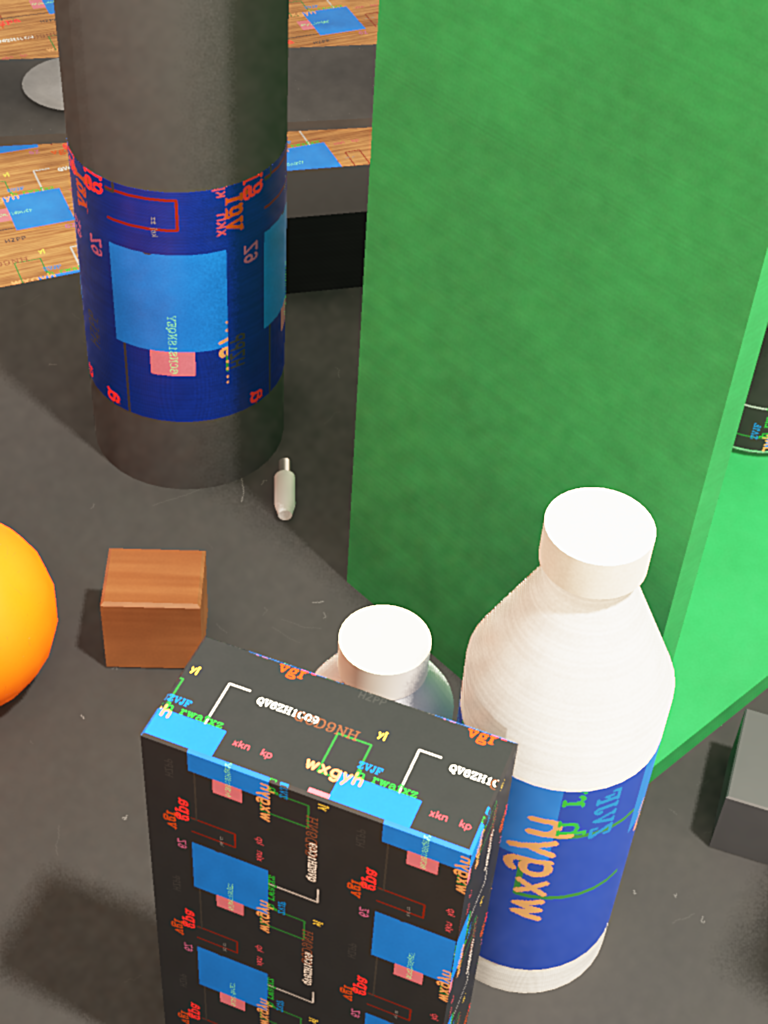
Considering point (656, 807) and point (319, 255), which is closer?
point (656, 807)

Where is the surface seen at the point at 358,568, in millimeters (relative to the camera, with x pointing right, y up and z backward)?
(-11, -24, -651)

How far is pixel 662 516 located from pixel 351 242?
0.355 meters

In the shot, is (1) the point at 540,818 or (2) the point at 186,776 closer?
(2) the point at 186,776

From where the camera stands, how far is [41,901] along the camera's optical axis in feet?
1.783

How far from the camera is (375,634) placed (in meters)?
0.505

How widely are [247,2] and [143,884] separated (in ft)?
1.037

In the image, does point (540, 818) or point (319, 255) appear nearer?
point (540, 818)

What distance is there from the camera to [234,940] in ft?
1.427

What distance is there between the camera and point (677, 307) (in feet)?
1.457

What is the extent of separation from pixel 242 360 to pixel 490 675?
26.0 centimetres

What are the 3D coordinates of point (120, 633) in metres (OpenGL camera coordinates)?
(-0.103, -0.048, -0.607)

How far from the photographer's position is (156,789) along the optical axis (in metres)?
0.399

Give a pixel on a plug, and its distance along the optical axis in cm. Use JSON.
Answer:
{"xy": [284, 490], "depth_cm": 68.9}

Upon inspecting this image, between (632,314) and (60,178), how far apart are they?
6.936 ft

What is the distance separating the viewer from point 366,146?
8.391ft

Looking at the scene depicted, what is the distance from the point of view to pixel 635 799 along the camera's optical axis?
0.469 m

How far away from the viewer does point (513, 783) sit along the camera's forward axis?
17.85 inches
